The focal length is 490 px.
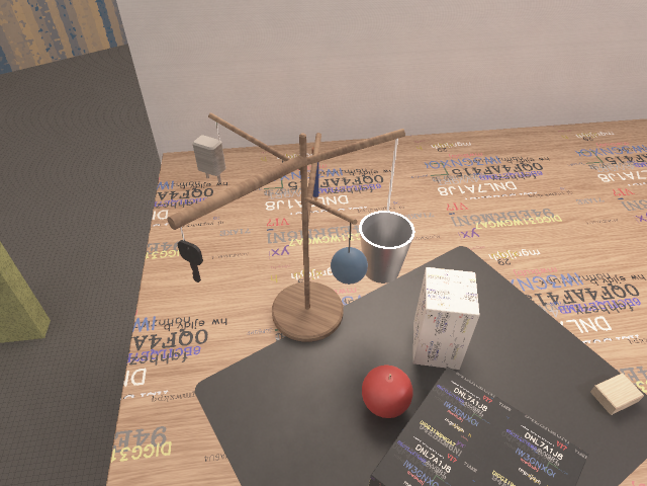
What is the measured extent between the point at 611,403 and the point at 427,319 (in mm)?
273

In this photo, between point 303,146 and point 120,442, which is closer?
point 303,146

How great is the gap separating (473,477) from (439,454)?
0.137ft

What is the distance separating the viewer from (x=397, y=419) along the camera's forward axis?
65.2cm

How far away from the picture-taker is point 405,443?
560 mm

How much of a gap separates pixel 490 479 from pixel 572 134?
0.908 m

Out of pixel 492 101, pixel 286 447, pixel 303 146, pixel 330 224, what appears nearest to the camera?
pixel 303 146

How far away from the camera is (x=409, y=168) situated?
3.468 ft

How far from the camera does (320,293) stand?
31.05 inches

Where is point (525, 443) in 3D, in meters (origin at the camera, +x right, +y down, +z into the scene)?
(0.231, 0.230, 0.561)

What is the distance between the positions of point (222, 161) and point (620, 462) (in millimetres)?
628

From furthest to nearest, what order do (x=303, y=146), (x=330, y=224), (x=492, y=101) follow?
(x=492, y=101), (x=330, y=224), (x=303, y=146)

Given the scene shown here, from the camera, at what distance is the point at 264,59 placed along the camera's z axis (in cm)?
97.8

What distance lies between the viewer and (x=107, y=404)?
1.374 metres

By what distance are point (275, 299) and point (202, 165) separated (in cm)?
25.6

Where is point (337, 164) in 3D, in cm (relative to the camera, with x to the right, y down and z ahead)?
(3.0, -17.1, 106.6)

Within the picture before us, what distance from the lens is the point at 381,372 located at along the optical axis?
0.635 meters

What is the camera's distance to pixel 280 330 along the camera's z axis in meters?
0.744

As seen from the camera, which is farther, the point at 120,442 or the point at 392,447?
the point at 120,442

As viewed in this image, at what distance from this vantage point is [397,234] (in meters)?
0.666

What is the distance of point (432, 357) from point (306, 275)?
213 mm

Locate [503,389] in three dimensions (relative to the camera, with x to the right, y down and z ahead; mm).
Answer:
(252, 204, 684)

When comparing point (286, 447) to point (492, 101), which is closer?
point (286, 447)
